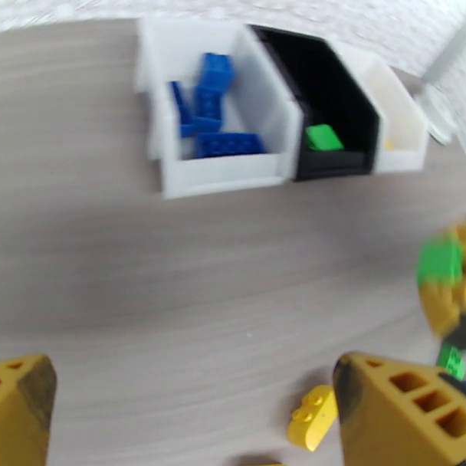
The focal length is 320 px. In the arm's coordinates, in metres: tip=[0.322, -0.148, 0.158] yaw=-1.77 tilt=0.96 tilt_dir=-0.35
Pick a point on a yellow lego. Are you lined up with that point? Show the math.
Yellow lego: at (314, 418)
Where the gripper would land if lowered vertically: (147, 373)
Error right in the image ≈ 0.124 m
Error up in the image ≈ -0.044 m
Image right, in the arm's axes = (cos(yaw), sin(yaw)) = (cos(-1.77), sin(-1.77)) = (-0.198, -0.980)
Image up, in the arm's axes = (-sin(yaw), cos(yaw)) = (0.980, -0.198)
Move = error right × image right + error up × image up = 0.124 × (-0.198, -0.980) + (-0.044) × (0.980, -0.198) = (-0.068, -0.113) m
New position = tip + move = (0.322, -0.148) + (-0.068, -0.113) = (0.254, -0.261) m
Length of the move = √((-0.068)² + (-0.113)²) = 0.132 m
Lined up (within 0.02 m)? 0.132 ≥ 0.02, so no
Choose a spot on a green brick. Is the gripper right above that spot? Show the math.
Green brick: at (323, 138)
Where the gripper would land if lowered vertically: (147, 373)
Error right in the image ≈ 0.165 m
Error up in the image ≈ 0.222 m
Image right, in the arm's axes = (cos(yaw), sin(yaw)) = (cos(-1.77), sin(-1.77)) = (-0.198, -0.980)
Image up, in the arm's axes = (-sin(yaw), cos(yaw)) = (0.980, -0.198)
Move = error right × image right + error up × image up = 0.165 × (-0.198, -0.980) + 0.222 × (0.980, -0.198) = (0.185, -0.206) m
New position = tip + move = (0.322, -0.148) + (0.185, -0.206) = (0.507, -0.354) m
Length of the move = √(0.185² + (-0.206)²) = 0.277 m
Lined up (within 0.02 m)? 0.277 ≥ 0.02, so no
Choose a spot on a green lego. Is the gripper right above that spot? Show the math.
Green lego: at (440, 263)
Where the gripper would land if lowered vertically: (147, 373)
Error right in the image ≈ 0.165 m
Error up in the image ≈ 0.049 m
Image right, in the arm's axes = (cos(yaw), sin(yaw)) = (cos(-1.77), sin(-1.77)) = (-0.198, -0.980)
Image up, in the arm's axes = (-sin(yaw), cos(yaw)) = (0.980, -0.198)
Move = error right × image right + error up × image up = 0.165 × (-0.198, -0.980) + 0.049 × (0.980, -0.198) = (0.015, -0.171) m
New position = tip + move = (0.322, -0.148) + (0.015, -0.171) = (0.337, -0.319) m
Length of the move = √(0.015² + (-0.171)²) = 0.172 m
Lined up (within 0.02 m)? 0.172 ≥ 0.02, so no
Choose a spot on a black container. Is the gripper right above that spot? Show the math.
Black container: at (329, 96)
Where the gripper would land if lowered vertically: (147, 373)
Error right in the image ≈ 0.199 m
Error up in the image ≈ 0.300 m
Image right, in the arm's axes = (cos(yaw), sin(yaw)) = (cos(-1.77), sin(-1.77)) = (-0.198, -0.980)
Image up, in the arm's axes = (-sin(yaw), cos(yaw)) = (0.980, -0.198)
Move = error right × image right + error up × image up = 0.199 × (-0.198, -0.980) + 0.300 × (0.980, -0.198) = (0.255, -0.254) m
New position = tip + move = (0.322, -0.148) + (0.255, -0.254) = (0.577, -0.402) m
Length of the move = √(0.255² + (-0.254)²) = 0.360 m
Lined up (within 0.02 m)? 0.360 ≥ 0.02, so no
